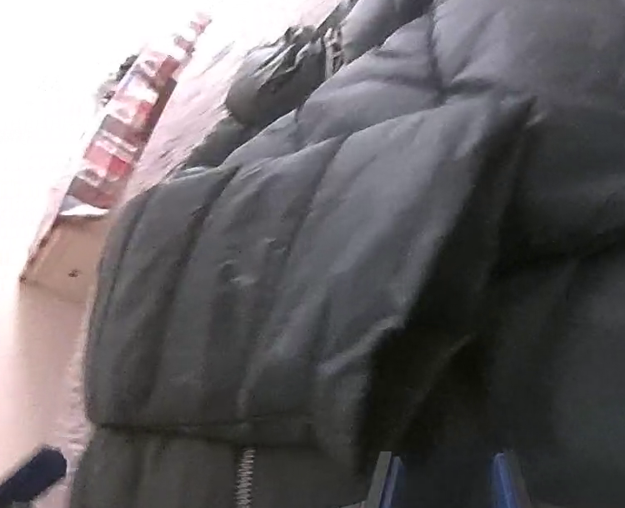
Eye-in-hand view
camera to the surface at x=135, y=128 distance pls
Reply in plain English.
The camera is separated from the surface at x=135, y=128 by 69.6 in.
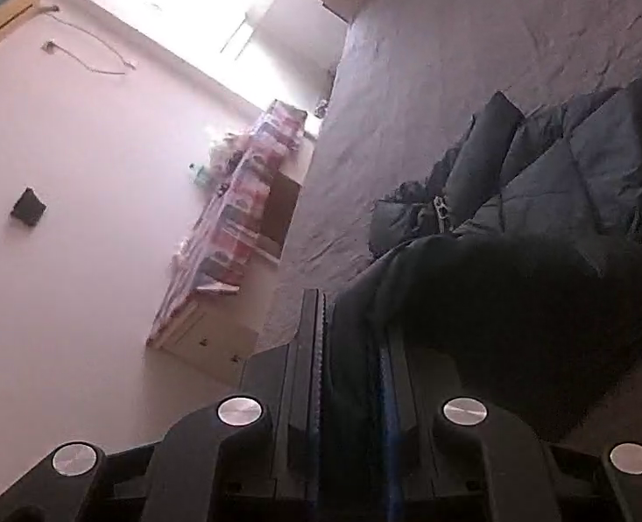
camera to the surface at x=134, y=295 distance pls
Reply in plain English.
The camera is separated from the surface at x=134, y=295 by 89.9 in.
